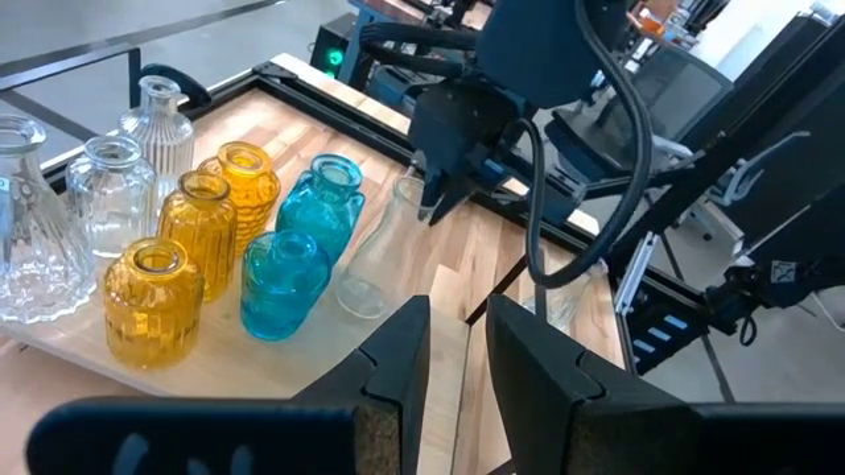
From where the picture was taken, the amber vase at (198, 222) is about 12.5 in away.
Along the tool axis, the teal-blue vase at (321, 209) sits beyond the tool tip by 10.2 in.
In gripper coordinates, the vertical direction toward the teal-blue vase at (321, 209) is down.
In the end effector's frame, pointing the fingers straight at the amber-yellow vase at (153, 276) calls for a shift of 7.2 in to the left and 2.3 in down.
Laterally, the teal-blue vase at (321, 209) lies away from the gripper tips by 4.0 in to the left.
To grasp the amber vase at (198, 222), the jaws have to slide left.
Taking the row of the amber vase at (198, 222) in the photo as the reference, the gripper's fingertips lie below it.
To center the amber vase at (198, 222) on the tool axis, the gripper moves 7.1 in to the left and 1.5 in down.
